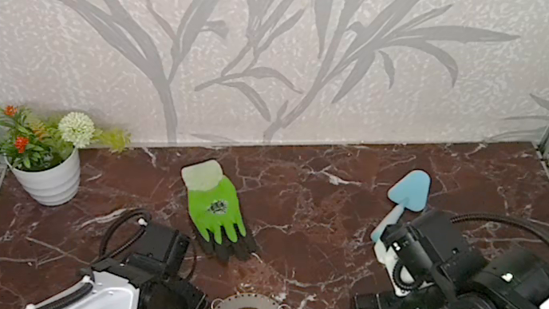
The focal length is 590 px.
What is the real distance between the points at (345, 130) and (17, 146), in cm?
65.2
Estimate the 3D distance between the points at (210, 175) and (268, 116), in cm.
17.6
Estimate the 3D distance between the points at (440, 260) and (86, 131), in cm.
69.2
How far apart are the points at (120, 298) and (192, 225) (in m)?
0.47
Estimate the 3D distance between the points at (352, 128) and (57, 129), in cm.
59.6
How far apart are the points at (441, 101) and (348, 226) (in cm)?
33.5
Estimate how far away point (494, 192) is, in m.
1.16
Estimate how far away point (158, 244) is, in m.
0.76
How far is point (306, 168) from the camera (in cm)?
119.9
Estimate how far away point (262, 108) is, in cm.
120.6
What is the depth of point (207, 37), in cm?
107.7
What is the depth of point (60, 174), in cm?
106.2
